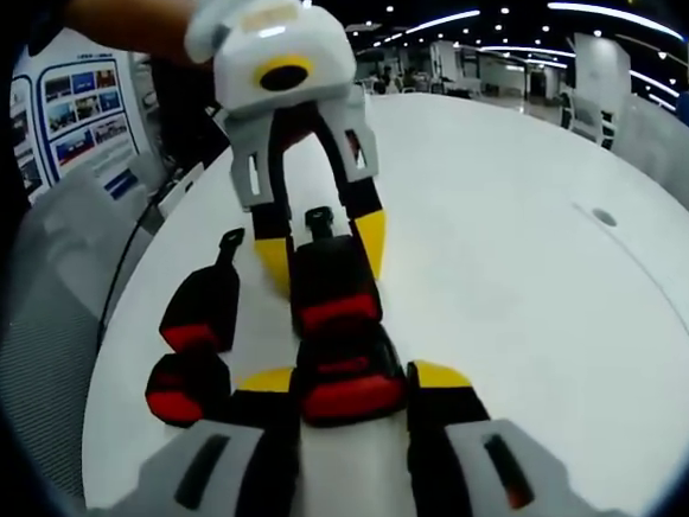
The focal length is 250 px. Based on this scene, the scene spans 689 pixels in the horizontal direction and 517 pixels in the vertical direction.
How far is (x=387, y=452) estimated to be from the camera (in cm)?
9.0

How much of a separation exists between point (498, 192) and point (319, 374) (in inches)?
10.73

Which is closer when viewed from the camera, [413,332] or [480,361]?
[480,361]

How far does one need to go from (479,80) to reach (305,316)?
639.3 centimetres

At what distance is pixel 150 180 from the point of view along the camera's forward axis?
156.0 cm

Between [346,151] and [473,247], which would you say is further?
[473,247]

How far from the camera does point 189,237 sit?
283 mm

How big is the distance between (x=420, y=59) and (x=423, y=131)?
6107 mm

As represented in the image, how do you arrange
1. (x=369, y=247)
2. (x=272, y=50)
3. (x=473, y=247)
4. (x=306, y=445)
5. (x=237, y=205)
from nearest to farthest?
(x=272, y=50) < (x=306, y=445) < (x=369, y=247) < (x=473, y=247) < (x=237, y=205)

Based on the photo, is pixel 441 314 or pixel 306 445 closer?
pixel 306 445

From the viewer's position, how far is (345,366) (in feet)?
0.339

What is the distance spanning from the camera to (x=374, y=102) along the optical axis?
1061 mm

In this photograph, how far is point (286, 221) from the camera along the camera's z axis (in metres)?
0.157

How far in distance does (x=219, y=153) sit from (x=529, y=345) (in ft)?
3.586

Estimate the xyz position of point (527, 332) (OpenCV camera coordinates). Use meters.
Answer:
(0.113, 0.046, 0.120)

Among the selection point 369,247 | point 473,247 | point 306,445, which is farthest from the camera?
point 473,247

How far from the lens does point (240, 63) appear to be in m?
0.076

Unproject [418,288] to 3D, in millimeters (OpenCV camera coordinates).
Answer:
(50, 21, 165)

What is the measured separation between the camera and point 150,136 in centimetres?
156.8

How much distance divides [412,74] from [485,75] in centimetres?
179.3

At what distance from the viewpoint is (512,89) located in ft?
12.263

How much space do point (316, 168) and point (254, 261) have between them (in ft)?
0.718

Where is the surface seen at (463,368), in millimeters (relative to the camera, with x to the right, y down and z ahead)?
(64, 60, 116)
